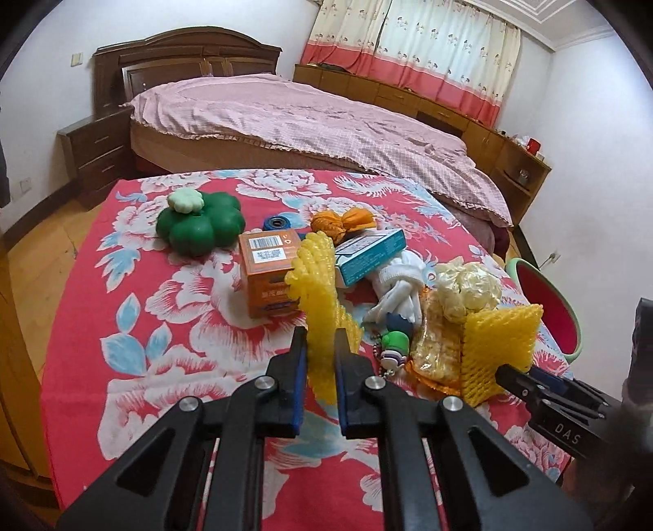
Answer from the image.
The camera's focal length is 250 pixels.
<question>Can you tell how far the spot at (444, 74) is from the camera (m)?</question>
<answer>2.119 meters</answer>
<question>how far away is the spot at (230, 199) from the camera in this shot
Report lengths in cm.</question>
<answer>25.2 centimeters</answer>
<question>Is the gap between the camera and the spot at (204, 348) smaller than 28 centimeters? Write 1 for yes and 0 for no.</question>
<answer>1</answer>
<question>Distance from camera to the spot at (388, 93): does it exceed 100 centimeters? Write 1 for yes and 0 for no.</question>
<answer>1</answer>
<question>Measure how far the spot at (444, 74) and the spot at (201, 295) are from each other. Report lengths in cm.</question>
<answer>348.8 centimeters</answer>
